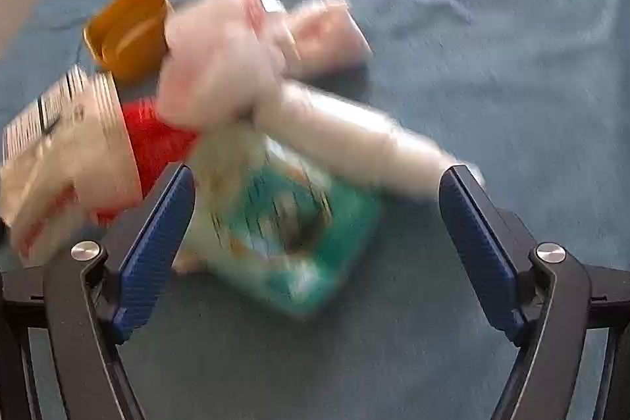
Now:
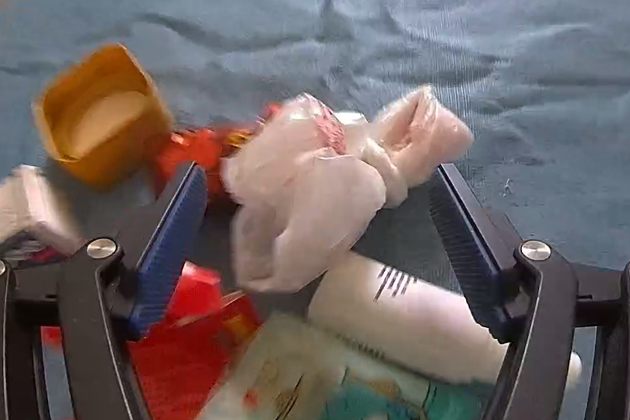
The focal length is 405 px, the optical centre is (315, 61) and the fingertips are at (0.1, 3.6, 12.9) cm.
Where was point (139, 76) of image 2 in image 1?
out of view
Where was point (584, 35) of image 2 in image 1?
out of view
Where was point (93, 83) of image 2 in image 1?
[127, 13]
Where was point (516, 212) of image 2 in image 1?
[443, 60]
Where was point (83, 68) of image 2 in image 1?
[118, 2]
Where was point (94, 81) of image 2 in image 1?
[127, 11]
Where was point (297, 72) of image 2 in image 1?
out of view
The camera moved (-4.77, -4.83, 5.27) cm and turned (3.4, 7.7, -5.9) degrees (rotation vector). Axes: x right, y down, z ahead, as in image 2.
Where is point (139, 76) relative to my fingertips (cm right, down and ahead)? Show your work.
Match in image 1: out of view, so can't triangulate
Depth ~ 19.5 cm
Right of the camera ~ -9.1 cm
Down from the camera ~ 0.7 cm
From the fingertips = (right, down, depth) - fingertips = (-9.1, 0.7, 19.5) - (0.1, 3.6, 12.9) = (-9.2, -2.9, 6.6) cm
Would closing now pinch that exact spot? no
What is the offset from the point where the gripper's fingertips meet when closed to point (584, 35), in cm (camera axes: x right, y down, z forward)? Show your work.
Match in image 1: out of view, so can't triangulate
Depth ~ 21.2 cm
Right of the camera ~ 16.8 cm
Down from the camera ~ -1.6 cm
From the fingertips = (right, down, depth) - fingertips = (16.8, -1.6, 21.2) - (0.1, 3.6, 12.9) = (16.7, -5.2, 8.3) cm
Would closing now pinch that exact spot? no
